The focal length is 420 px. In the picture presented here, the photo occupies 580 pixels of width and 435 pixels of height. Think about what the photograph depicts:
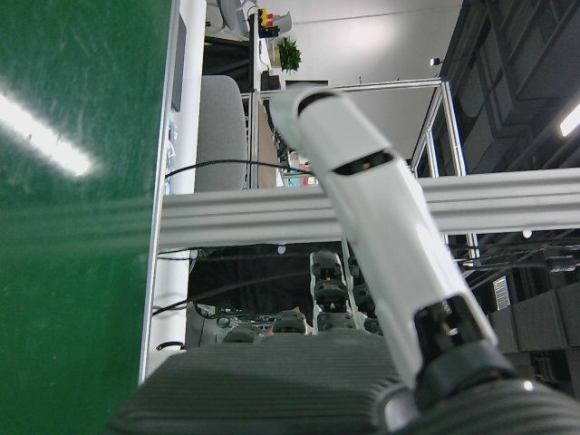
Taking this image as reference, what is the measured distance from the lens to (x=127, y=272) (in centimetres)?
29.6

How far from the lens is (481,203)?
455 mm

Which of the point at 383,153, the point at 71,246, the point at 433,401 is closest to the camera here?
the point at 433,401

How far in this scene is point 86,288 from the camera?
0.804 ft

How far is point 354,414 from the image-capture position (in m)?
0.073

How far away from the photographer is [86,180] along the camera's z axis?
24.7 cm

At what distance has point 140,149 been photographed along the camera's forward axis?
0.325m

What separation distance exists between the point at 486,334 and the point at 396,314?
14 mm

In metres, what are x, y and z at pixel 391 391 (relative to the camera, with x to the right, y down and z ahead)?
(0.019, 0.032, 0.079)

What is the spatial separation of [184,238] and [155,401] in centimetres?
41.5

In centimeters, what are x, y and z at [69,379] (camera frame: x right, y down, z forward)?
(-12.3, 8.8, 23.2)

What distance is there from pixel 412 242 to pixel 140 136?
0.964 feet

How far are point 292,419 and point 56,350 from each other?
0.195 meters

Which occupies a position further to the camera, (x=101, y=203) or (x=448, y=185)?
(x=448, y=185)

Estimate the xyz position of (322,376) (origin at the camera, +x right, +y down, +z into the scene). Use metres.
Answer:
(0.006, 0.031, 0.084)

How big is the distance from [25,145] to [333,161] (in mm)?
173

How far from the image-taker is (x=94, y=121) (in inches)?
10.17

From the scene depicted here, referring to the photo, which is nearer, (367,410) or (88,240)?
(367,410)

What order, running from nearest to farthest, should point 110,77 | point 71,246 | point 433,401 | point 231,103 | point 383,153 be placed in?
point 433,401, point 383,153, point 71,246, point 110,77, point 231,103

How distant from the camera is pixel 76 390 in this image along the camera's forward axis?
23.8 centimetres

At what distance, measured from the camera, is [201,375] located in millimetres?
85

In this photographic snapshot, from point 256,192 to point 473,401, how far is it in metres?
0.428

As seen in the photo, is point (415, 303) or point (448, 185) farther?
point (448, 185)
